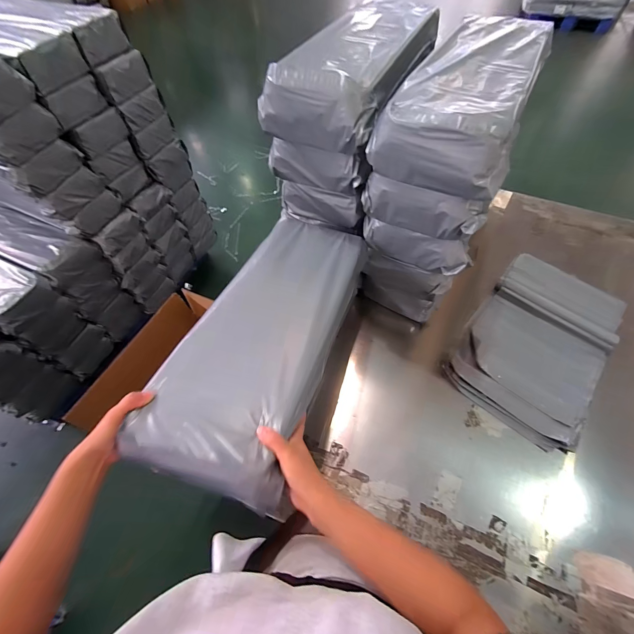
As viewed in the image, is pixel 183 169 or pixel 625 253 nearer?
pixel 625 253

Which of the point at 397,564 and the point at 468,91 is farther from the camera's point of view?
the point at 468,91

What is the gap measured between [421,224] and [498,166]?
171 mm

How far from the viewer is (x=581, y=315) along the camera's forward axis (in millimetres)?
896

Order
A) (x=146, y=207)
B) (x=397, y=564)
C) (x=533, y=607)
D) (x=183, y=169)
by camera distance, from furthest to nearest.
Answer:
(x=183, y=169)
(x=146, y=207)
(x=533, y=607)
(x=397, y=564)

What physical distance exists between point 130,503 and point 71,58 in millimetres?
1678

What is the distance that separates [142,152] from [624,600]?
2.10m

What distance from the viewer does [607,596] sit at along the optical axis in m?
0.56

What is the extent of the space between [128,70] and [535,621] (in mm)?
2071

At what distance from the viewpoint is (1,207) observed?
1.50m

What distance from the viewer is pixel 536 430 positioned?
73.8 cm

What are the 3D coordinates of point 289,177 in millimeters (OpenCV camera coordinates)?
(-64, -339, 784)

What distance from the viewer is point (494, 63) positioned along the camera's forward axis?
64.2cm

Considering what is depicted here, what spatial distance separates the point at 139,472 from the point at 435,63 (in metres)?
1.69

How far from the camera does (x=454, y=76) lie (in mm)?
621

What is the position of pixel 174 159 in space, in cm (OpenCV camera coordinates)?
(-69.7, -77.5, 161.0)

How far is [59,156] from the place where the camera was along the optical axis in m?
1.19

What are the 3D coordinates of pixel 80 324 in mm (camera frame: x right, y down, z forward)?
(-1055, 40, 1445)

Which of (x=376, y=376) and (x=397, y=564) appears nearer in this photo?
(x=397, y=564)

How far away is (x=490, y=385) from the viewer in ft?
2.62

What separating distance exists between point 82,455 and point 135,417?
0.265ft

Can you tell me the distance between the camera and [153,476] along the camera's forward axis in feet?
4.47

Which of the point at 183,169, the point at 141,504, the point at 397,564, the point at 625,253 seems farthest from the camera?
the point at 183,169
